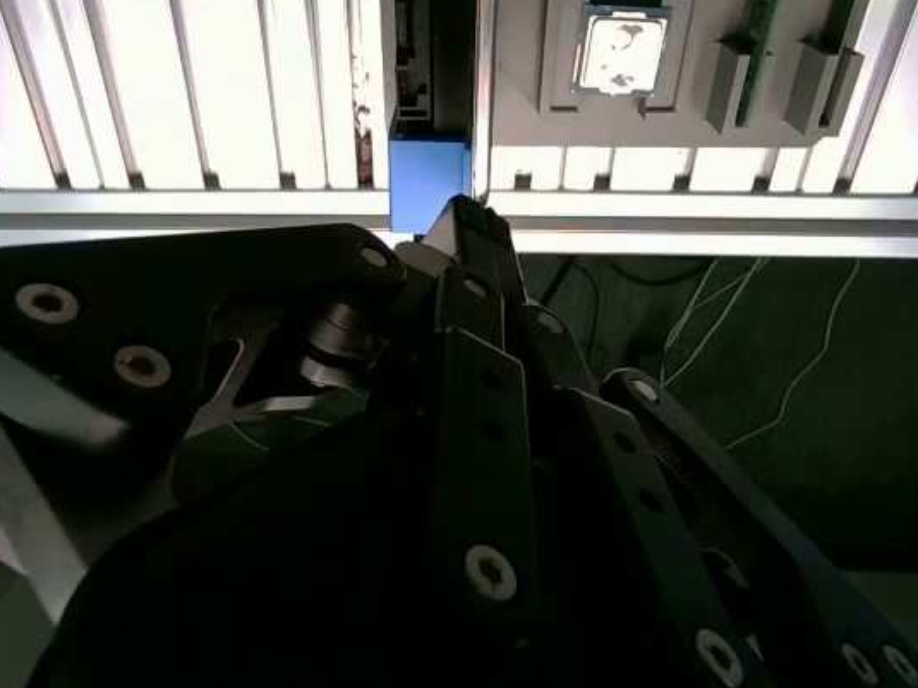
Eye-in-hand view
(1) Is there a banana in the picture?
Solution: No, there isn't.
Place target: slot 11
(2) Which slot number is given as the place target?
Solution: Slot 11
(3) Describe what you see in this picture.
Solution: A black robot gripper reaches toward a bright ribbed surface, with a blue piece near its tips and a grey fixture holding a square metallic chip and upright green boards.
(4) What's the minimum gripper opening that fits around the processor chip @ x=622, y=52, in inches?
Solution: 1.4 inches
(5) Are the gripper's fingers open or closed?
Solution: The gripper looks closed, with its fingertips brought together.
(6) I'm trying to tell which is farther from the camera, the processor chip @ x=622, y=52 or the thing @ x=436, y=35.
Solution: the processor chip
